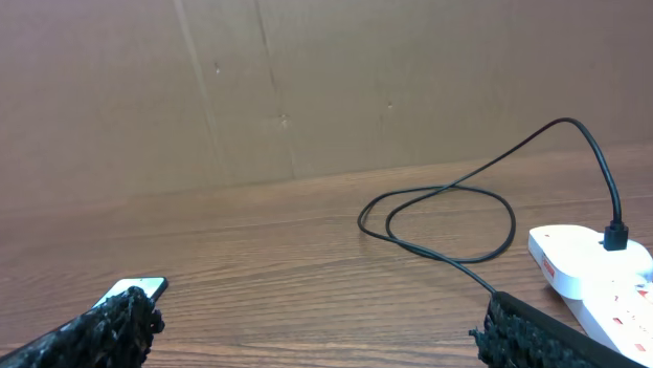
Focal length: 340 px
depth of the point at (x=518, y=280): 330 mm.
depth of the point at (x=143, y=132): 660 mm.
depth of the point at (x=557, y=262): 279 mm.
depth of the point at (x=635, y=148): 512 mm.
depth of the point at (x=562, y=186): 461 mm.
